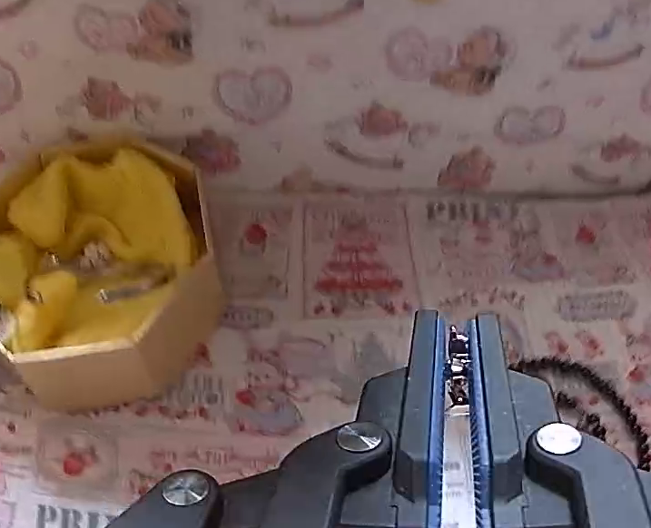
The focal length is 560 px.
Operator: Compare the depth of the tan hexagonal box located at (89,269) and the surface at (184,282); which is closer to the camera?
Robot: the surface at (184,282)
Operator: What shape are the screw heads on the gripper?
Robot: The screw heads are round.
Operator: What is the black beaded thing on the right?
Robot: It looks like a string of black beads, such as a bracelet or necklace.
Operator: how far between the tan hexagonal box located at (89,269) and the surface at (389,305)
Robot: 14.0 cm
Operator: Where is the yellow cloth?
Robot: In the open box
